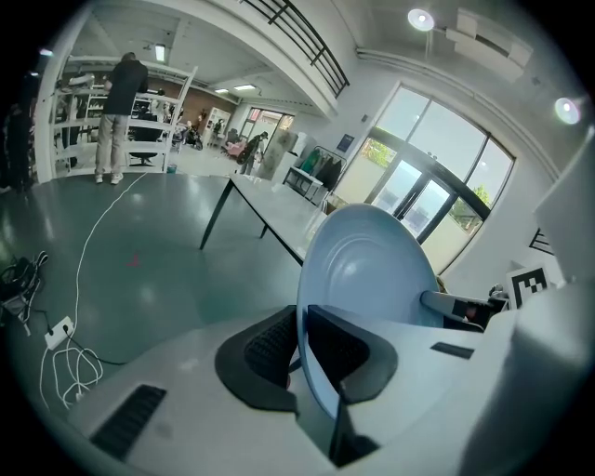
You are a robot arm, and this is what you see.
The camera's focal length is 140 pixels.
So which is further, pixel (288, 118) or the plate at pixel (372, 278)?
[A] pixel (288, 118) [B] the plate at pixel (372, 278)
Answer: [A]
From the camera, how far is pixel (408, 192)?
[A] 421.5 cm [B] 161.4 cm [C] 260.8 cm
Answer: [C]
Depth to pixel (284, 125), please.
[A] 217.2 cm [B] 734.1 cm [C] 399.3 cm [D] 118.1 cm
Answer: [C]
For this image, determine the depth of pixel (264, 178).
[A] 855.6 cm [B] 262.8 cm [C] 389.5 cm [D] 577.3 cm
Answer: [C]
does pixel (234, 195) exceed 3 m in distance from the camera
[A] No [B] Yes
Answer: [A]
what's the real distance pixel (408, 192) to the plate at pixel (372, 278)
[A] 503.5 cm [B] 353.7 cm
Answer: [B]
